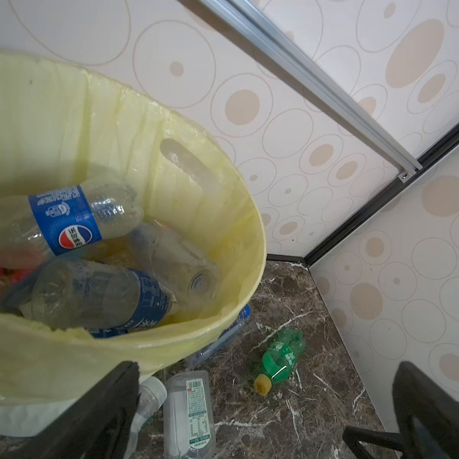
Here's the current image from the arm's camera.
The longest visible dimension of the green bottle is 0.150 m.
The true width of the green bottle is 0.062 m.
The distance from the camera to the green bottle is 0.506 m.
